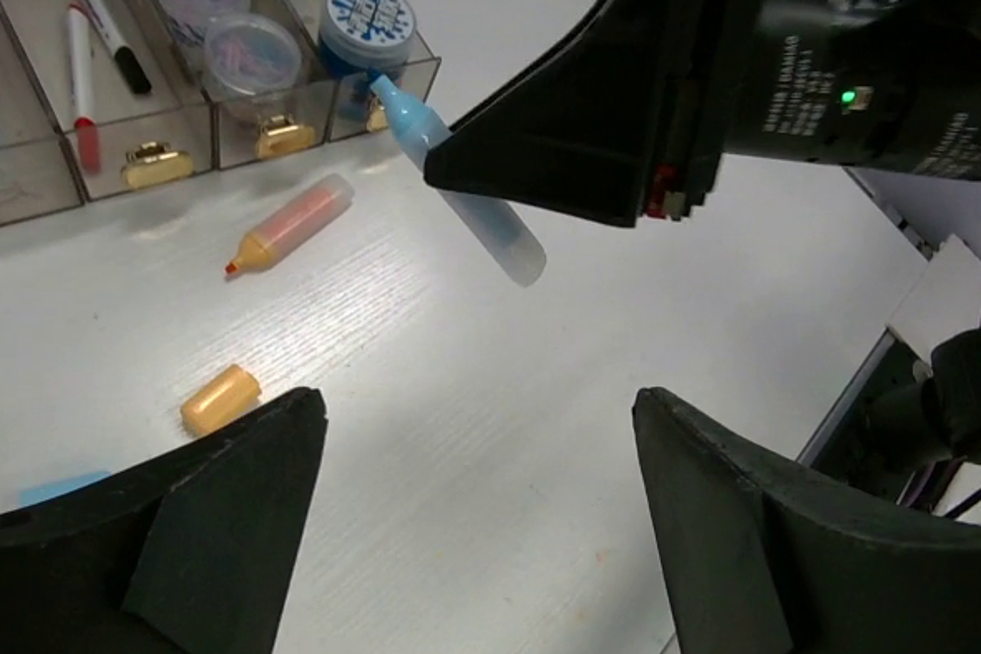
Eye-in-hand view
> Tell me how far the end effector's fingertips are from the blue-patterned jar. Answer in a sentence.
From the fingertips, the distance to the blue-patterned jar comes to 36.6 centimeters.
> how far is the hand from the orange marker at x=291, y=224 at the finger tips
Answer in a sentence.
The separation between the fingertips and the orange marker at x=291, y=224 measures 30.8 centimeters.
> Would moving the gripper 20 centimeters in its pointing direction leave it still before the uncapped blue marker at x=463, y=200? Return a boolean.
false
> How far must the arm move sideways so the gripper is aligned with the uncapped blue marker at x=463, y=200? Answer in a sentence.
For the fingers to line up with the uncapped blue marker at x=463, y=200, the hand should shift 0.9 centimeters left.
